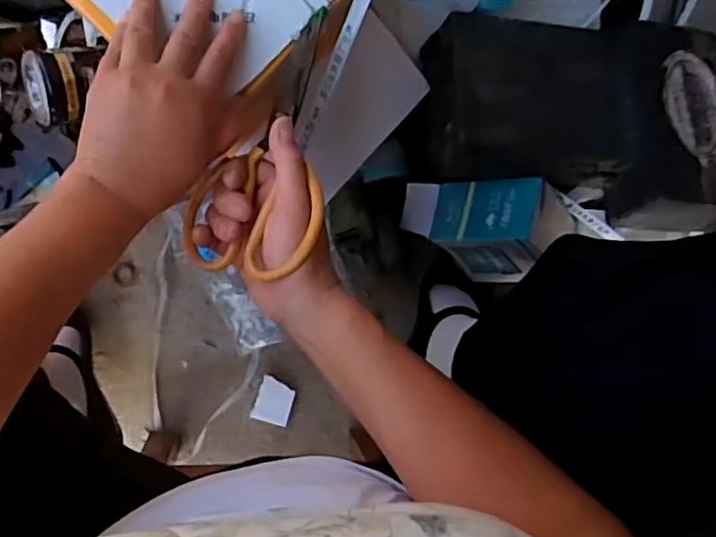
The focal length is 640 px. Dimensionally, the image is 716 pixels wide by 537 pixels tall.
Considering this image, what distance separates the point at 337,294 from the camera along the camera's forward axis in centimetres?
43.6

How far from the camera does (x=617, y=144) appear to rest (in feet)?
2.410

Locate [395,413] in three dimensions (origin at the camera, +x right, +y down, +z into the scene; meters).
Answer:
(0.023, 0.094, 0.410)

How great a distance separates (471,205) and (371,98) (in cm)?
16.6

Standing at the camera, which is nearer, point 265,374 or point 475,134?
point 475,134

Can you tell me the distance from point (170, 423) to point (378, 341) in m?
0.508

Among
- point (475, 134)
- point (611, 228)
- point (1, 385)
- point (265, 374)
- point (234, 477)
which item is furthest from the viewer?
point (265, 374)

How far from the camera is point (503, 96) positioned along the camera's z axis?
2.236 ft

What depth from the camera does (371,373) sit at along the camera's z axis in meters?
0.416

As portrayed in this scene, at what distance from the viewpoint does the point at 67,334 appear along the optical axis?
742 millimetres

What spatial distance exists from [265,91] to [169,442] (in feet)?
1.665

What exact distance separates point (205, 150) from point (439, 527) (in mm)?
291

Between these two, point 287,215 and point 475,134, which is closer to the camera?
point 287,215

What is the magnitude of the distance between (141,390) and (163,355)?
55 millimetres

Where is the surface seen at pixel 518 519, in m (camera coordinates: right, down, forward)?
(0.092, 0.146, 0.373)

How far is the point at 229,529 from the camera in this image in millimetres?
265

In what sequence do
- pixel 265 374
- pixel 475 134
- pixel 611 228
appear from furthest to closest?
1. pixel 265 374
2. pixel 611 228
3. pixel 475 134

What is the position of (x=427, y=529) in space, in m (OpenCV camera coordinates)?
(0.029, 0.110, 0.264)

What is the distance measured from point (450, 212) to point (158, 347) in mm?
412

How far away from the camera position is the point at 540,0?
750 mm

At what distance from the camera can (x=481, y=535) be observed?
0.265m

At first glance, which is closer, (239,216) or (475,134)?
(239,216)

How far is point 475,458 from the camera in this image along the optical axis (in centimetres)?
38.9
